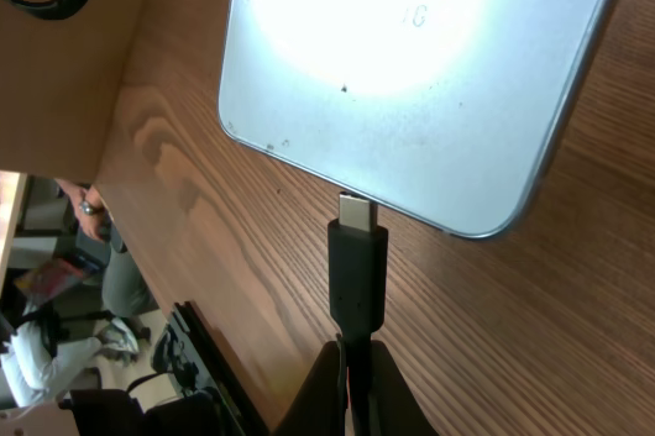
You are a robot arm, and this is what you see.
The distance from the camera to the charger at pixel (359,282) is 87 mm.
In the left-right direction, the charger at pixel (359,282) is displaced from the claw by 1 mm to the right.
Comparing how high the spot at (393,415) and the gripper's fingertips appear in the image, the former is lower.
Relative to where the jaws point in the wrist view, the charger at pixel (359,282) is 21 mm up.
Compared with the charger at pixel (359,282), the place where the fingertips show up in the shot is lower.
